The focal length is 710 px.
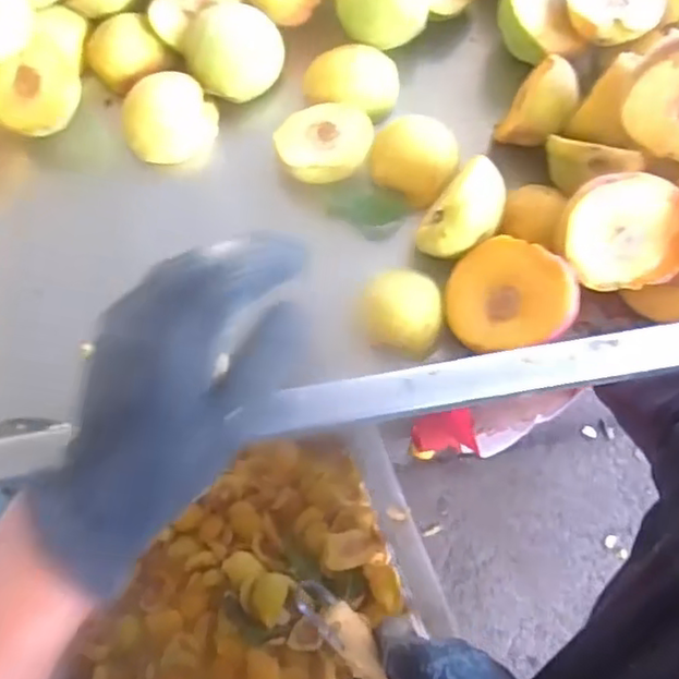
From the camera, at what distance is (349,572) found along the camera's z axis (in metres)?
0.64

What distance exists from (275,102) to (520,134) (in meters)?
0.17

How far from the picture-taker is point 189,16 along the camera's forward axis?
1.490 ft

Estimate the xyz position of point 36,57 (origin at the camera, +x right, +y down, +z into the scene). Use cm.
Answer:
(-19.8, -18.4, 44.8)

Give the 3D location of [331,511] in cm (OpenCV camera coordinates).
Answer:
(-0.8, 15.8, 66.0)

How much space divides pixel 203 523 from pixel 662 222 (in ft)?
1.62

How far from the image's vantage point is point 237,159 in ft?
1.62

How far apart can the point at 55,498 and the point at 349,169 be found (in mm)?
259

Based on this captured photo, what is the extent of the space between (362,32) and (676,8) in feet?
0.63

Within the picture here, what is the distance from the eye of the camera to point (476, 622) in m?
0.75

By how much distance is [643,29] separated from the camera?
0.43 metres

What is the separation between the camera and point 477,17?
49.8 cm

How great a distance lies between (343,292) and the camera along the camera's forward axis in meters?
0.46

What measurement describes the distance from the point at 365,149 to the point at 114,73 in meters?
0.18

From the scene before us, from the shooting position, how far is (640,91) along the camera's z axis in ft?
1.25

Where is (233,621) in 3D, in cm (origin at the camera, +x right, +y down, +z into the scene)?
(-9.2, 24.2, 61.8)

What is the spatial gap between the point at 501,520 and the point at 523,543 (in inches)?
1.25

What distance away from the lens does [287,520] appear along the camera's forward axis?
2.177 feet
